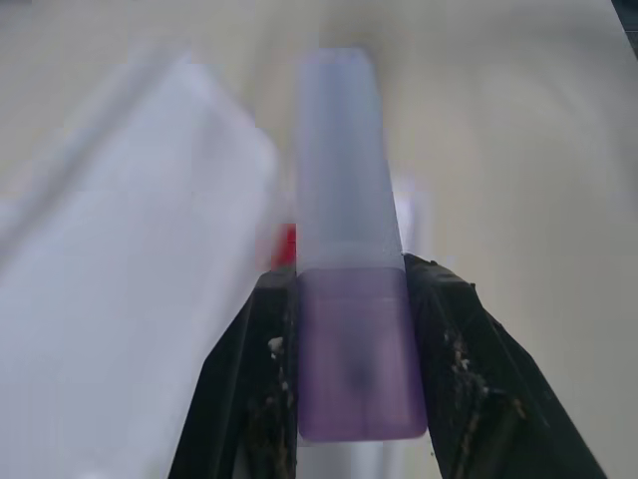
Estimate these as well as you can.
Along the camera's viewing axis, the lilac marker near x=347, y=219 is 10 centimeters out.
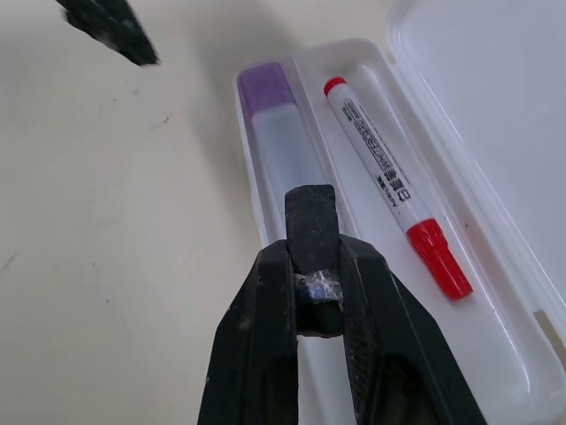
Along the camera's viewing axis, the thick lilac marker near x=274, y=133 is 19 centimeters out.
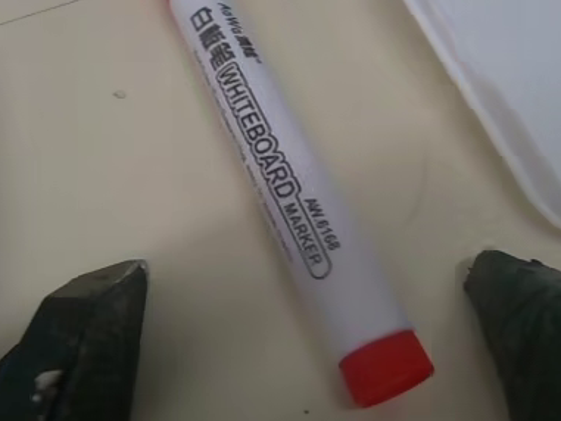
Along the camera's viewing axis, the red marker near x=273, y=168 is 11 centimeters out.
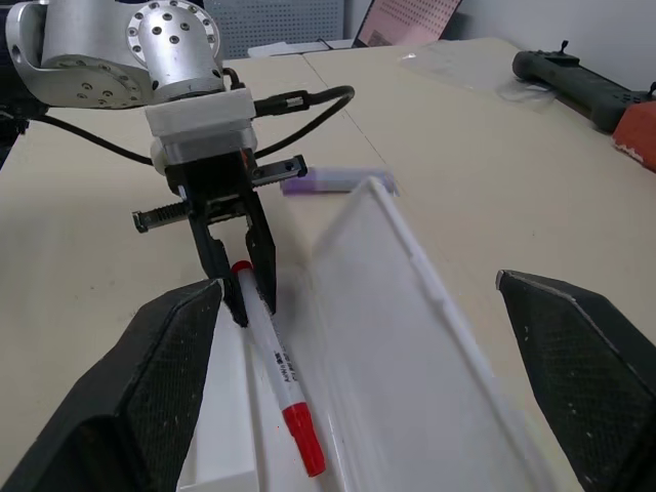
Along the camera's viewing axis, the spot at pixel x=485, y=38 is 75 centimeters out.
